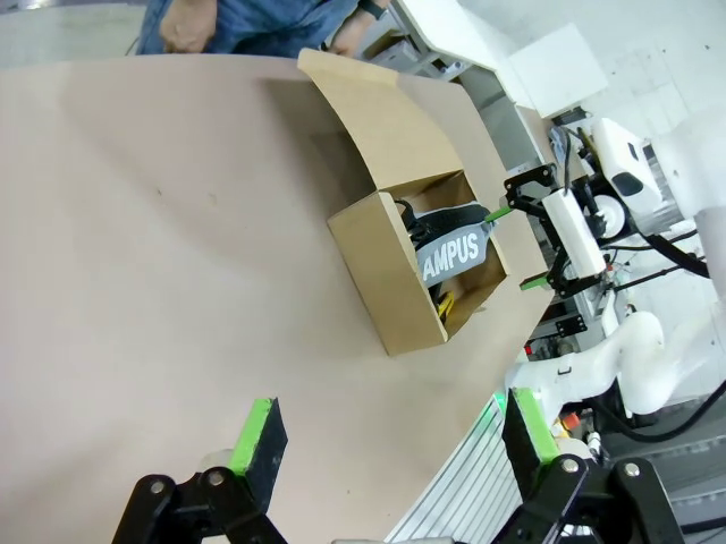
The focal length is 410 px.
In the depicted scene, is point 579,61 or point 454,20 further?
point 579,61

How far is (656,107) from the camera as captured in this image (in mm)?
2399

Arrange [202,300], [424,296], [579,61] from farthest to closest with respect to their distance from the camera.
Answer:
[579,61] → [424,296] → [202,300]

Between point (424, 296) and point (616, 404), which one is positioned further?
point (616, 404)

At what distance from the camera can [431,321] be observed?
440 millimetres

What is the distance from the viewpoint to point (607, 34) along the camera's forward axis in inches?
93.79

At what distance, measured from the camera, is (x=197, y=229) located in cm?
36.1

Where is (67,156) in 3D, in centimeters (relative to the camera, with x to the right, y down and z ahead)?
(-25.6, -10.5, 28.1)

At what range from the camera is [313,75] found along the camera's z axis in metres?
0.441

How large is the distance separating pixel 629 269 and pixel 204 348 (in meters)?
3.101

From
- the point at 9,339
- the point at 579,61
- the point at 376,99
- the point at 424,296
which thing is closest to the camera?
the point at 9,339

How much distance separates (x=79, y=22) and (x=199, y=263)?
1.605 metres

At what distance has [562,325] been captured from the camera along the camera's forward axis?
6.253ft

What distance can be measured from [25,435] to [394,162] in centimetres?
45.2

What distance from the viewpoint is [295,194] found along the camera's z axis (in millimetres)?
461

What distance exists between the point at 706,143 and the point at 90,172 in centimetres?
53.6

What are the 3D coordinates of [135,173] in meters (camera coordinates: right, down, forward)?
(-0.207, -0.095, 0.328)

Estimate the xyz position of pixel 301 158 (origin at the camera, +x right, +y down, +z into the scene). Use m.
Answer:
(-0.076, -0.147, 0.485)

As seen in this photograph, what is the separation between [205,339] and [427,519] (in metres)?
0.542

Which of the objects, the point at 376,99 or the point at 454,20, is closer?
the point at 376,99

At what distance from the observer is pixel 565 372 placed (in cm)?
84.4

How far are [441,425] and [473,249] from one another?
248 mm

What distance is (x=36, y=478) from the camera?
0.660 feet
